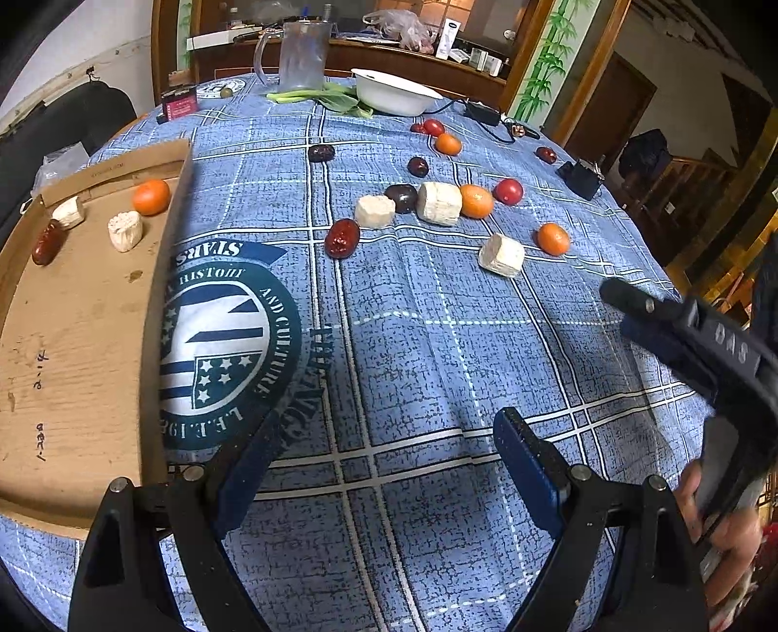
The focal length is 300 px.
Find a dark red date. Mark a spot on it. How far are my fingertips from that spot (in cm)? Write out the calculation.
Where the fingertips would meet: at (387, 405), depth ≈ 13.1 cm
Dark red date: at (341, 240), depth ≈ 18.2 cm
Ahead = object depth − fingertip depth = 18.2 − 13.1 = 5.1 cm
Right of the fingertips ≈ -2.9 cm
Down from the fingertips ≈ -9.0 cm
Total distance = √(ahead² + right² + down²) = √(5.1² + (-2.9)² + (-9.0)²) = 10.7 cm
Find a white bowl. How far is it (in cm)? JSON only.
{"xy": [387, 93], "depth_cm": 33.2}
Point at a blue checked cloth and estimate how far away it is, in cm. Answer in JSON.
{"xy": [390, 518], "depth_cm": 11.5}
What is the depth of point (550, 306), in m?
0.215
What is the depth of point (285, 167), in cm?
24.5
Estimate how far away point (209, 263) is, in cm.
16.9
